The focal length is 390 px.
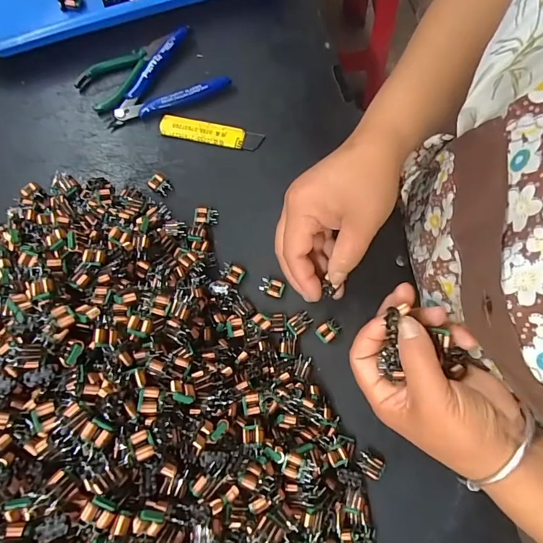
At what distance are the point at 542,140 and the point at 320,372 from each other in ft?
0.697

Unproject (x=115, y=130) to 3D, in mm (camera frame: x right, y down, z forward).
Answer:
(-150, -136, 372)

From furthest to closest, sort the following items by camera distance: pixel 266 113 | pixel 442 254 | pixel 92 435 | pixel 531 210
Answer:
pixel 266 113
pixel 442 254
pixel 92 435
pixel 531 210

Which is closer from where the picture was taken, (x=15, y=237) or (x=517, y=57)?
(x=517, y=57)

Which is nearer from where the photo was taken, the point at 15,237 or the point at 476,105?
the point at 476,105

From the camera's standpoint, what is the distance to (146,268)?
0.298 m

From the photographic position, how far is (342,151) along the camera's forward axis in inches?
10.52

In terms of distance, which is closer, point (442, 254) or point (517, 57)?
point (517, 57)

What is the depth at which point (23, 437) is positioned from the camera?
216 millimetres

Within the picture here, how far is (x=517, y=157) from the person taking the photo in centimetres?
19.8

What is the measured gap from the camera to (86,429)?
0.211 m

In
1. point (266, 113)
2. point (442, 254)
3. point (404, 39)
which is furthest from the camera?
point (404, 39)

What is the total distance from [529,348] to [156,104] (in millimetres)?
353

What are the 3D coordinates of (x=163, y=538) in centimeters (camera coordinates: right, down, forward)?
(-6.0, 14.8, 21.4)

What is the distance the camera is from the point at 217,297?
31.5 centimetres

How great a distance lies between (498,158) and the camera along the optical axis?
0.209m

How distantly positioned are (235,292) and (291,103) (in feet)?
0.636

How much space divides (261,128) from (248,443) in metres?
0.273

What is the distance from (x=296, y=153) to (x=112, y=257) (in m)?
0.191

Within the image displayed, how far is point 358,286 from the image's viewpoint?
0.328m

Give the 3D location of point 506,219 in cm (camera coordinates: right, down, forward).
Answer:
(12.3, -2.7, 20.2)

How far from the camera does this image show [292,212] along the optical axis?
0.270 meters

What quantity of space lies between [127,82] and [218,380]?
0.989ft
